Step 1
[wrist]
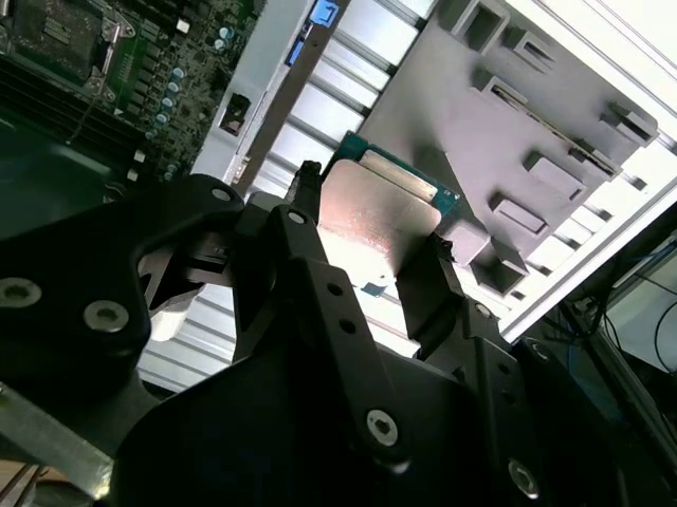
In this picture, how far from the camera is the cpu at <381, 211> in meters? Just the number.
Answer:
0.142
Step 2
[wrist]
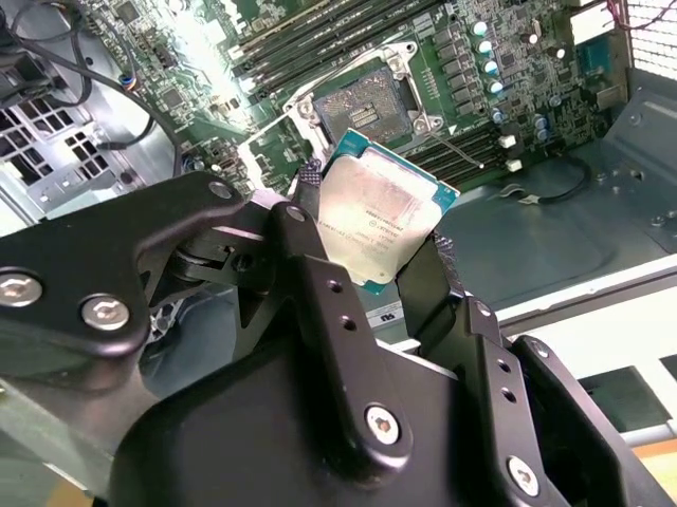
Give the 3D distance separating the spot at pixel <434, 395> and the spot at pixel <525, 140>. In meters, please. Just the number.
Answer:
0.284
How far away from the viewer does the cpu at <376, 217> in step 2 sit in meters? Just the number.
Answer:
0.142
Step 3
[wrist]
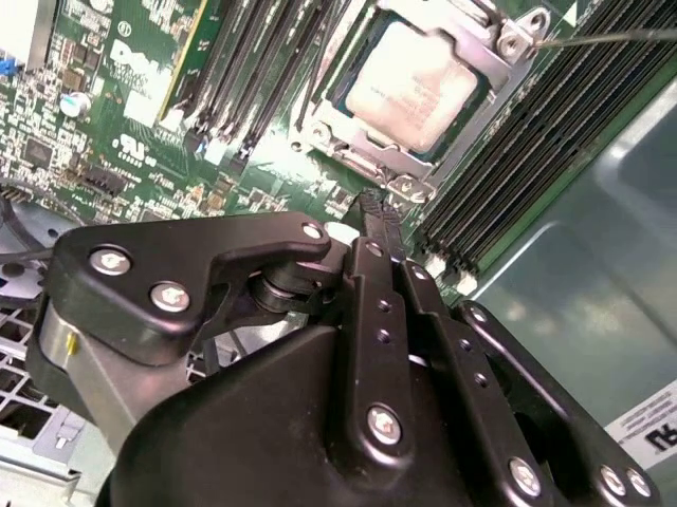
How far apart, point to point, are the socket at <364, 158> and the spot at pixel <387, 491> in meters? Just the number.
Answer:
0.148
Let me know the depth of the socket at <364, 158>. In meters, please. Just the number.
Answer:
0.188
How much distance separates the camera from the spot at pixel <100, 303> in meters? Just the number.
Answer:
0.065
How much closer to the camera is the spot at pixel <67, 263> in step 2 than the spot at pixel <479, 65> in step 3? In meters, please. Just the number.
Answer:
0.099
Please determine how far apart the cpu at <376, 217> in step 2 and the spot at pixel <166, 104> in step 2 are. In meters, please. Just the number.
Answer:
0.241
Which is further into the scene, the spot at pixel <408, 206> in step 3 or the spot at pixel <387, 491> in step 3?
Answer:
spot at pixel <408, 206> in step 3
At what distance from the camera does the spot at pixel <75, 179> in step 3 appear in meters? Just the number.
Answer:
0.202
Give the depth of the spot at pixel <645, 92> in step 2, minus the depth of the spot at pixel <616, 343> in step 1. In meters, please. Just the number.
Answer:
-0.913
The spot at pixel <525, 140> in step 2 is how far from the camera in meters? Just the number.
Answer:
0.312
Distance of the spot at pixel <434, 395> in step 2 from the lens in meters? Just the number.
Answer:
0.082
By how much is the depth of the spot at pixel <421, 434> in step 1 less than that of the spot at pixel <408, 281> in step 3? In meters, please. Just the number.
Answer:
0.047
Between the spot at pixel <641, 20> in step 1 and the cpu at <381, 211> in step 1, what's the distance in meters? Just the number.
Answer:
0.323
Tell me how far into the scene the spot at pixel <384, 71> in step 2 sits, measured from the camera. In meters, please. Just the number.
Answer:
0.290
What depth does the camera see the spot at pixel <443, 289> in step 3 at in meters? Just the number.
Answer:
0.234
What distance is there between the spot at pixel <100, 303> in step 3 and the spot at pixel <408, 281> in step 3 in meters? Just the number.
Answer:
0.079
